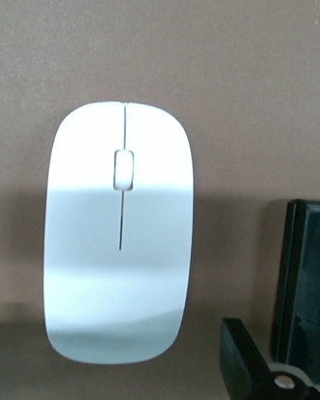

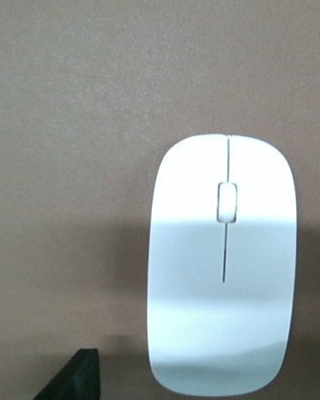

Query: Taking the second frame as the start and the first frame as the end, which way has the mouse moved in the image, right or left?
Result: Left.
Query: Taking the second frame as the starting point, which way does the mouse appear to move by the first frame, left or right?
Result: Left.
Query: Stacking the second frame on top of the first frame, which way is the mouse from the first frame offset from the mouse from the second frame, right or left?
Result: Left.
